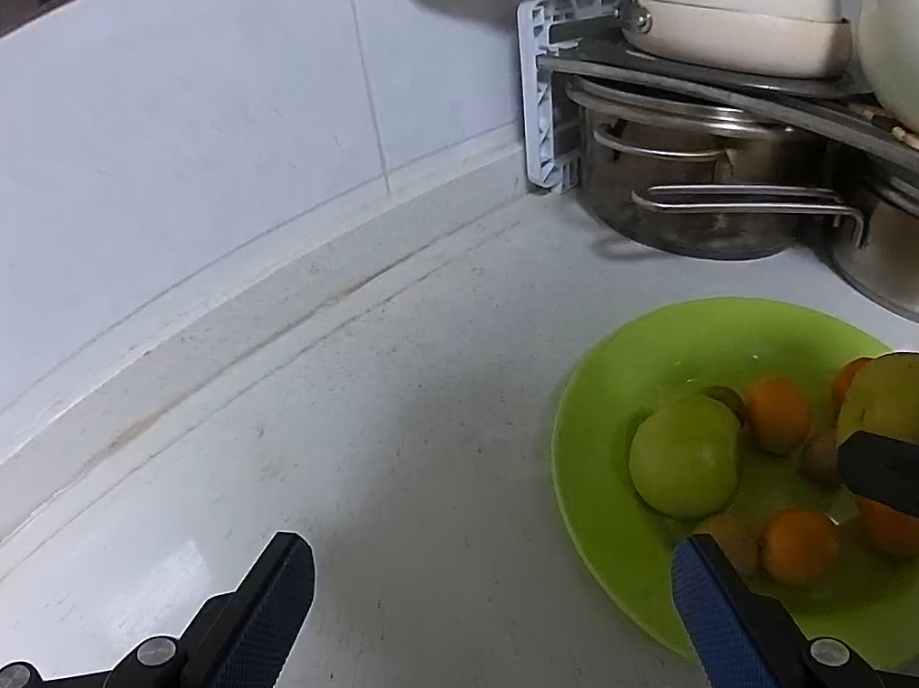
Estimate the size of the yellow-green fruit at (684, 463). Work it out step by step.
True span ≈ 4.7 cm
Edges: (684, 396), (684, 517)
Span in pixels = 517 − 396 = 121 px
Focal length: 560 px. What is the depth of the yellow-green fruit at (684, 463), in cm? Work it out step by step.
Distance = focal length × true span / span in pixels = 560 × 4.7 / 121 = 21.8 cm
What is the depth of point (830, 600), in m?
0.184
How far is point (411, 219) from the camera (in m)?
0.384
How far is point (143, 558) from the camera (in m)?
0.234
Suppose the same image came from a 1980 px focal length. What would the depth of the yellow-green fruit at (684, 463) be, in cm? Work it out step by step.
Distance = focal length × true span / span in pixels = 1980 × 4.7 / 121 = 76.9 cm
